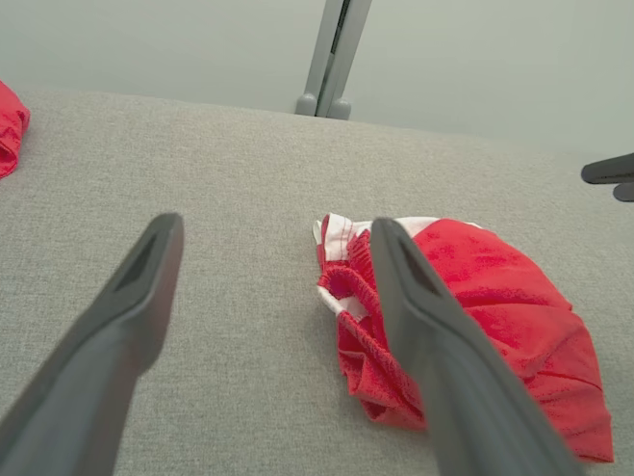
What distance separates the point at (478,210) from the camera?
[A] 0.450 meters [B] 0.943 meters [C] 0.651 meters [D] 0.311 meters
[A] 0.450 meters
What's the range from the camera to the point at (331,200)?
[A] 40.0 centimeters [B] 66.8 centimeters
[A] 40.0 centimeters
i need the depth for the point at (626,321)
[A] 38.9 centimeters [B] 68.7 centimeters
[A] 38.9 centimeters
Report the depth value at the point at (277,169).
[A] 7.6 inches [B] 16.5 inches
[B] 16.5 inches
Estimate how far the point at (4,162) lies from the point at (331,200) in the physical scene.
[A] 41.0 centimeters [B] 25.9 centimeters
[B] 25.9 centimeters
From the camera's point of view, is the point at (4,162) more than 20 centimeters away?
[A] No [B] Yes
[B] Yes
